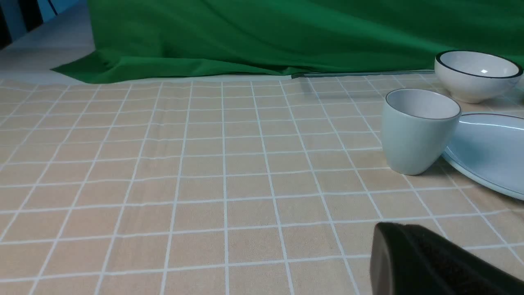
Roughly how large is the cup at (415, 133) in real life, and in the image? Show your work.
Physical size ≈ 9.3 cm
Opposite edges: (405, 174), (427, 90)
Size in pixels = √((427 − 405)² + (174 − 90)²) = 87 px
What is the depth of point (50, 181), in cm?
37.3
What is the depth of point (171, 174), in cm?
38.6
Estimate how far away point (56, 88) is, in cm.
56.2
